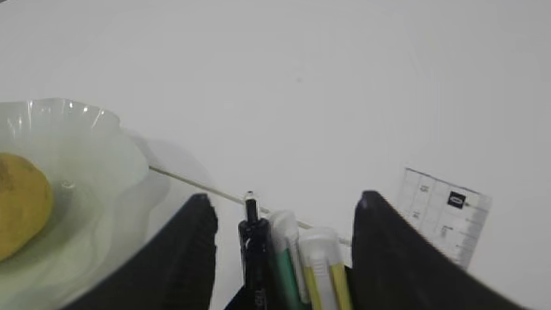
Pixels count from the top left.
### How far forward until the jaws are level with the black pen? A rough figure will do. Don't use digits.
Thirty millimetres

### How far forward until the jaws are level with the pear? A rough figure will do. Don't use digits.
One hundred forty-nine millimetres

### Whether the pear is to the gripper's right. (yes/no)
No

### What up/down adjustment of the end effector, in its own frame, centers it on the black pen? A rough figure will do. Don't use digits.
Forty-five millimetres down

### I need to line up with the black pen. How far sideways? A rough figure will do. Don't use digits.
Nine millimetres to the left

